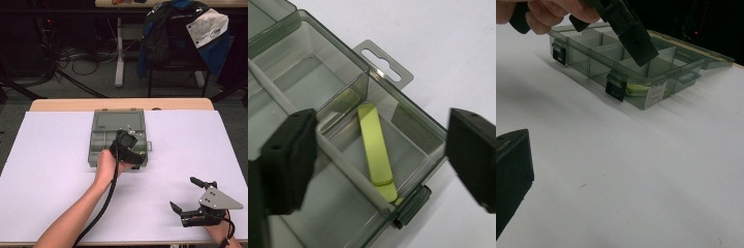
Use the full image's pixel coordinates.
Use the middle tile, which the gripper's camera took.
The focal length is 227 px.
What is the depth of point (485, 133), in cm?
7.4
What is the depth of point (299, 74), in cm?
17.5
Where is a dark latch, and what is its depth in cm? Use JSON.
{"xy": [412, 205], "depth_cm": 11.3}
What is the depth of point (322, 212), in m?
0.139
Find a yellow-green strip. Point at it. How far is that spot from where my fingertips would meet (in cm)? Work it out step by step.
Where the fingertips would meet: at (386, 140), depth ≈ 11.4 cm
Yellow-green strip: at (375, 149), depth ≈ 14.5 cm
Ahead = object depth − fingertip depth = 14.5 − 11.4 = 3.1 cm
Right of the fingertips ≈ -0.4 cm
Down from the fingertips ≈ 0.8 cm
Straight-line distance = √(ahead² + right² + down²) = √(3.1² + (-0.4)² + 0.8²) = 3.2 cm
